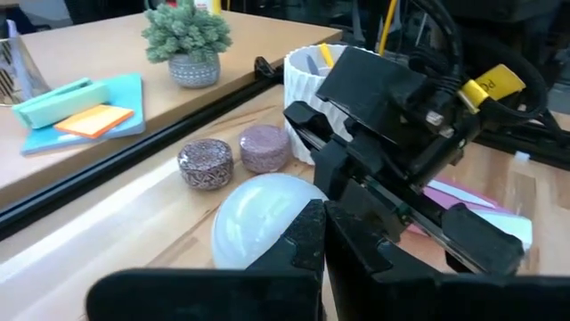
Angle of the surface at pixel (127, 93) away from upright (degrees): 90
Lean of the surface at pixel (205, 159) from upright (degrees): 89
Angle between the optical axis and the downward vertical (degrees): 52
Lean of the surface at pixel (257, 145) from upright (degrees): 86
